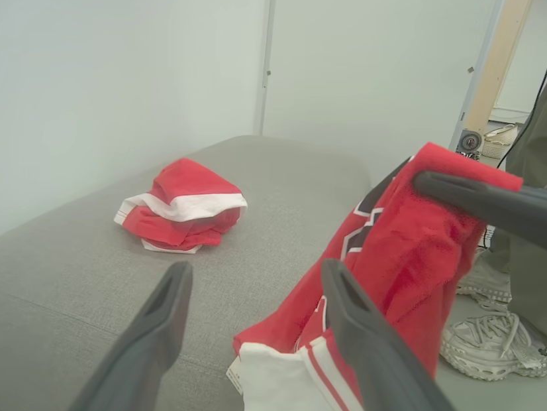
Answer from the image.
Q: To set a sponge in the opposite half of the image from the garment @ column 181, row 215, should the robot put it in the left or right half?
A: right
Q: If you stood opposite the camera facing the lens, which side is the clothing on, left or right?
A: left
